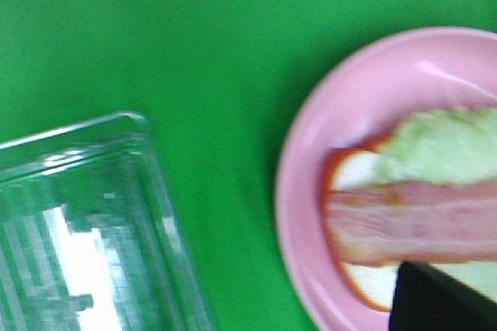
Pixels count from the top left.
the plate @ (409, 72) left or right of hand: right
fingers to the plate @ (409, 72) forward along the gripper's axis (millimetres): 220
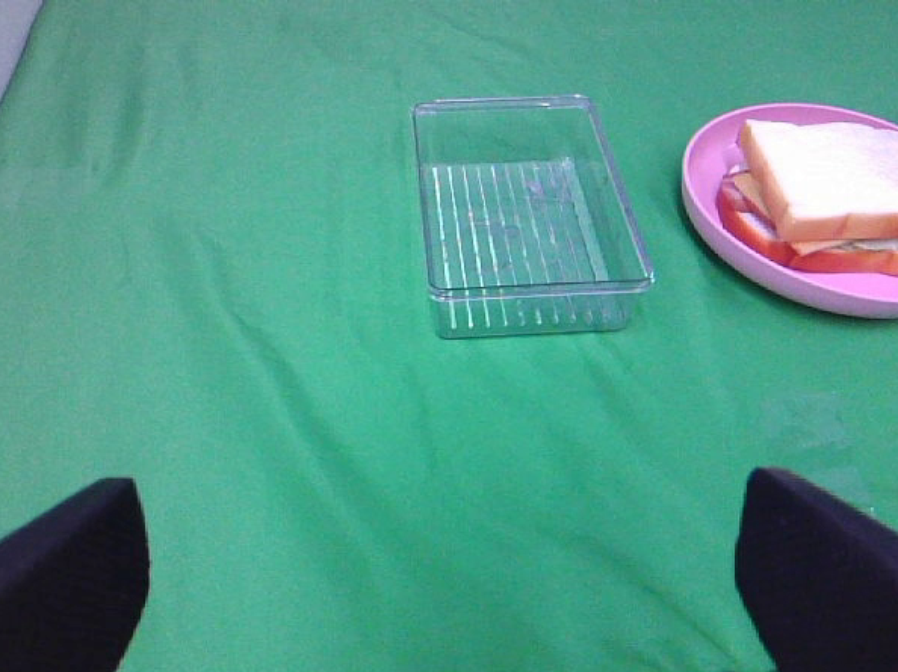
the plate @ (859, 295) left or right of hand: right
fingers to the plate @ (859, 295) forward along the gripper's axis (millimetres): 326
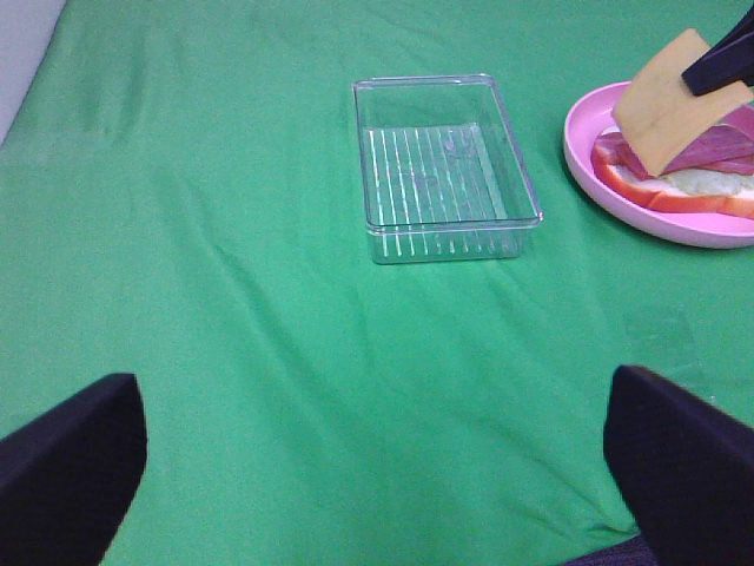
the plate @ (700, 229) left or right of hand: right
fingers to the plate @ (700, 229) forward along the gripper's axis (millimetres): 325
